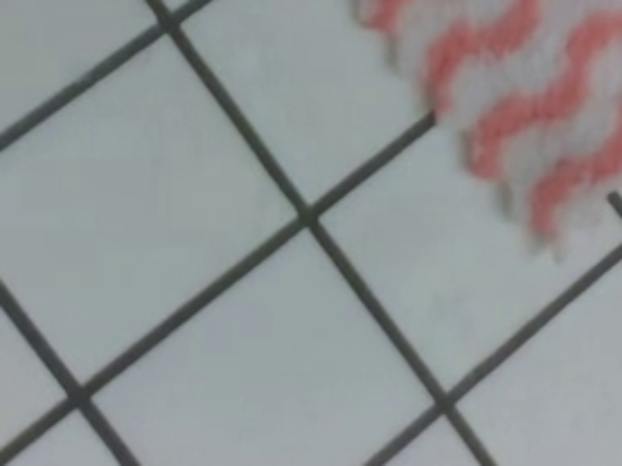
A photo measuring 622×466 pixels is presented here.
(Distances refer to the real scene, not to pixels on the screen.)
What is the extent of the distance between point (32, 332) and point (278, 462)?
46mm

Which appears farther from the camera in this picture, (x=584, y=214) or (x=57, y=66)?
(x=584, y=214)

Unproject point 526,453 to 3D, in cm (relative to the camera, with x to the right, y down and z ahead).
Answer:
(3.7, 3.8, 24.0)

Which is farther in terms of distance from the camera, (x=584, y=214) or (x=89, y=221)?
(x=584, y=214)

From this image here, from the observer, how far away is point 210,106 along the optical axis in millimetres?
224

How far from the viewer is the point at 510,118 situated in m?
0.24

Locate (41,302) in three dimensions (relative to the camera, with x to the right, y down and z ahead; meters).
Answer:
(-0.043, 0.011, 0.214)

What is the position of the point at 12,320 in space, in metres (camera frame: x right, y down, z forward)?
(-0.047, 0.014, 0.213)

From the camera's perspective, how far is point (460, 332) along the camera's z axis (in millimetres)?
236

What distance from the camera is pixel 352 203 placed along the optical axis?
0.759ft

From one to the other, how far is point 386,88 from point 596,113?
0.04 metres

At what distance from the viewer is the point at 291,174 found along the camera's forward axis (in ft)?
0.75

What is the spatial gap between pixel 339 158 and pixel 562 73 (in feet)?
0.14

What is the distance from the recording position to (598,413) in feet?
0.81

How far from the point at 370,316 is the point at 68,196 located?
0.06 m

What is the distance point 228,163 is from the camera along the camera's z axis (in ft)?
0.74

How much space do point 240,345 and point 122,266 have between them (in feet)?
0.08

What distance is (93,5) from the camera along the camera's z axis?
0.22 metres

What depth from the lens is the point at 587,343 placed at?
0.24 metres

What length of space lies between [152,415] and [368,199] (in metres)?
0.05
